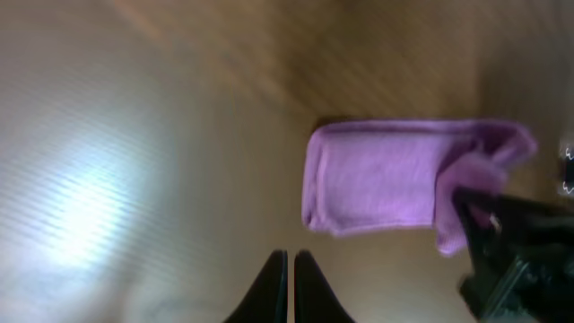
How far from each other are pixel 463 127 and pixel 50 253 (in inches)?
15.42

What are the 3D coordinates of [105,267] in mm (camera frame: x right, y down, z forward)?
(-152, 87, 239)

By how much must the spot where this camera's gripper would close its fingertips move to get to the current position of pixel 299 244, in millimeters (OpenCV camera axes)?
(11, 46, 189)

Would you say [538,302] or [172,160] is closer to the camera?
[538,302]

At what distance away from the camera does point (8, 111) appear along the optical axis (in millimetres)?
198

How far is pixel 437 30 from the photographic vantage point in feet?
0.888

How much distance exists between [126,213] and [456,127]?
0.323 m

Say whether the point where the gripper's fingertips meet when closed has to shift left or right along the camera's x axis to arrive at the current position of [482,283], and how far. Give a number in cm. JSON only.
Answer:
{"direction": "right", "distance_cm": 12.4}

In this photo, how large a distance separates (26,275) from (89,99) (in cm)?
14.7

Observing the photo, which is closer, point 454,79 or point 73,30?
point 73,30

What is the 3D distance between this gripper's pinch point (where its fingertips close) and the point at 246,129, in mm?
165

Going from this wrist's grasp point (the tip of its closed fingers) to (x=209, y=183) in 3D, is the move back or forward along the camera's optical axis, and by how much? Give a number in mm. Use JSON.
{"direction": "forward", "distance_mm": 151}

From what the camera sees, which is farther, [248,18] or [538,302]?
[248,18]

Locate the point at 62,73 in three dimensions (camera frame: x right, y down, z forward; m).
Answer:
(-0.158, -0.062, 0.201)

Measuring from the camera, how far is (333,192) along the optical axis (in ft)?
0.920

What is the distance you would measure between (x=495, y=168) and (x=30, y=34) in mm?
365

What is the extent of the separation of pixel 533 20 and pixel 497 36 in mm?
47

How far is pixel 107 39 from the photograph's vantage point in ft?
0.667

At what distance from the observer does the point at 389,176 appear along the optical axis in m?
0.293

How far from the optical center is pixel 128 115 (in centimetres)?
21.8

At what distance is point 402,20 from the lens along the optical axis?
259mm

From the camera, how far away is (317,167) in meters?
0.269

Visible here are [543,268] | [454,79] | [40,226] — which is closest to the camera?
[543,268]

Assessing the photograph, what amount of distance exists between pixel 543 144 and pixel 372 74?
0.249m

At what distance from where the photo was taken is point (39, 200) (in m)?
0.215

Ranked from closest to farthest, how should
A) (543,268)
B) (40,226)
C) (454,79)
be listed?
(543,268) → (40,226) → (454,79)

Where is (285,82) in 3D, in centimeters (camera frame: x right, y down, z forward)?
(-0.3, -6.7, 24.4)
